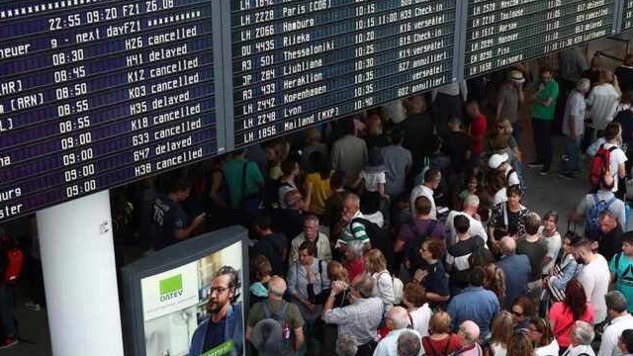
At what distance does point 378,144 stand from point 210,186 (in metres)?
1.81

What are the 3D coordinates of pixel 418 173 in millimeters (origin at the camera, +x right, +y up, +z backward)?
(1127, 49, -11337)

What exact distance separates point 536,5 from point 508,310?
8.40ft

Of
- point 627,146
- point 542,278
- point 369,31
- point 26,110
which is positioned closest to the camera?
point 26,110

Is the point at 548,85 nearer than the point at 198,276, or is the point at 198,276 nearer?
the point at 198,276

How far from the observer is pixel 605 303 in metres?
7.87

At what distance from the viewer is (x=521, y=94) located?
1438cm

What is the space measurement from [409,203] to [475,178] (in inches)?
29.6

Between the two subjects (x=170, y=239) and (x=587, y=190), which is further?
(x=587, y=190)

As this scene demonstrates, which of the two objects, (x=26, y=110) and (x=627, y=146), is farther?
(x=627, y=146)

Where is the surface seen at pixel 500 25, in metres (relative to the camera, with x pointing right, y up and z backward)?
(1.49, 1.24, -8.29)

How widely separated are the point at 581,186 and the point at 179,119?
7.69 m

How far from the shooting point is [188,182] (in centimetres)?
1028

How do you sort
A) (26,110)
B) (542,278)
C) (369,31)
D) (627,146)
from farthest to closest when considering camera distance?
(627,146), (542,278), (369,31), (26,110)

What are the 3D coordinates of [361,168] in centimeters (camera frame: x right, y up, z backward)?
(46, 10, -1062)

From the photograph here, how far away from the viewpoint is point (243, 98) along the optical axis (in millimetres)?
6531

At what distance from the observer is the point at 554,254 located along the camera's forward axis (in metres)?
9.05

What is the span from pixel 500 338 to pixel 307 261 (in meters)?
1.98

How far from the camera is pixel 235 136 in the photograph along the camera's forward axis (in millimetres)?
6598

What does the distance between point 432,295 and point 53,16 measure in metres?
4.54

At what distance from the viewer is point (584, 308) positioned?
7.90m

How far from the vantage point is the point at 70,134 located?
18.9 ft

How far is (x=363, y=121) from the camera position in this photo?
12081mm
